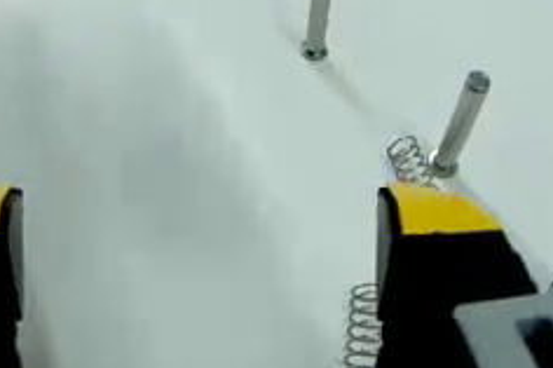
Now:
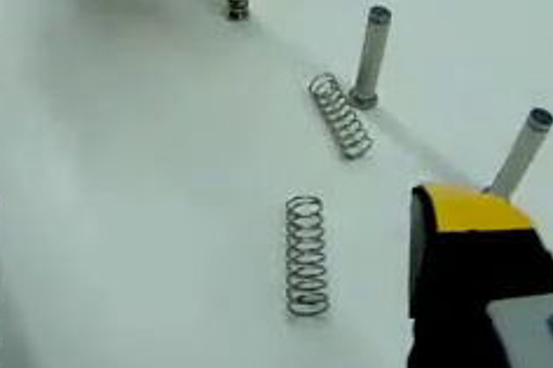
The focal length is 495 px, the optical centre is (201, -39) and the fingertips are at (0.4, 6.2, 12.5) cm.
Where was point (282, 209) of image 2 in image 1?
[342, 294]
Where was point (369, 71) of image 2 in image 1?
[455, 139]
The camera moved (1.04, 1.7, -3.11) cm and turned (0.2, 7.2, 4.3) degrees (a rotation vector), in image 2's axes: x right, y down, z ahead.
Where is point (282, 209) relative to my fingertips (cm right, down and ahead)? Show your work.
Same point in image 1: (342, 294)
Lens distortion: too large to triangulate
Depth by eye ≈ 19.4 cm
Right of the camera ≈ 3.5 cm
Down from the camera ≈ 10.8 cm
Offset = (right, down, depth) − fingertips = (3.5, 10.8, 19.4) − (0.4, 6.2, 12.5) = (3.1, 4.6, 6.9) cm
If I closed now, would that point be between the fingertips? no
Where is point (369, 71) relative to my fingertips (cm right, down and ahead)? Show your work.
Same point in image 1: (455, 139)
Lens distortion: too large to triangulate
Depth by eye ≈ 23.8 cm
Right of the camera ≈ 8.6 cm
Down from the camera ≈ 5.6 cm
Offset = (right, down, depth) − fingertips = (8.6, 5.6, 23.8) − (0.4, 6.2, 12.5) = (8.2, -0.6, 11.3) cm
If I closed now, would that point be between the fingertips? no
